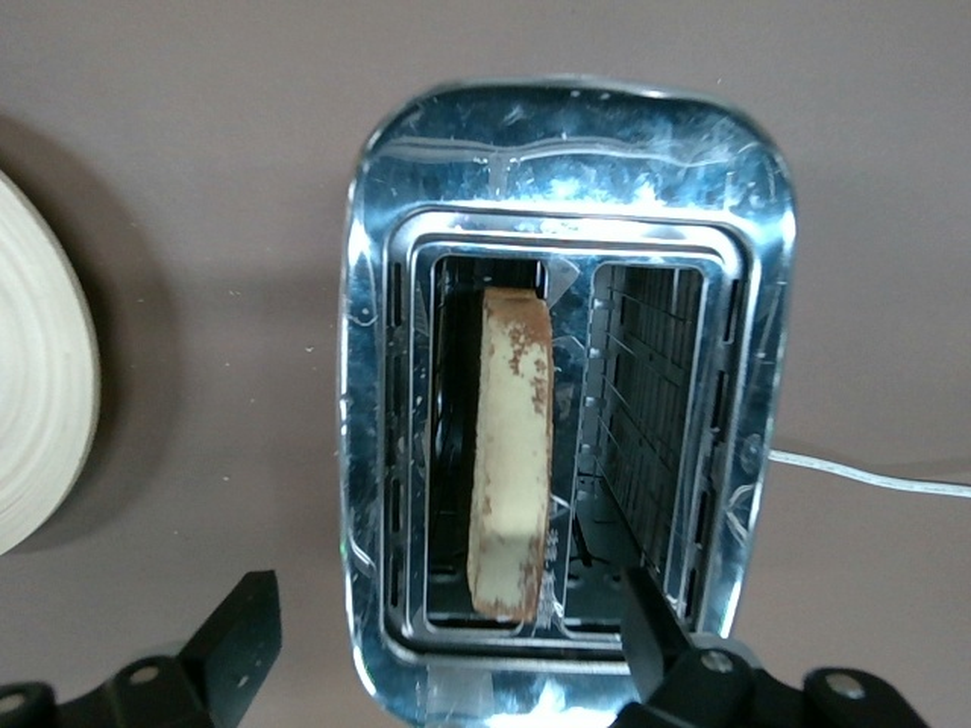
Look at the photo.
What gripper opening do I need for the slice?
Maybe 2.1 centimetres.

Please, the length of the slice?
It's 10.1 centimetres long.

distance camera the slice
16.0 centimetres or so.

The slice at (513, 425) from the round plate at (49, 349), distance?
Around 33.3 centimetres, point to point.

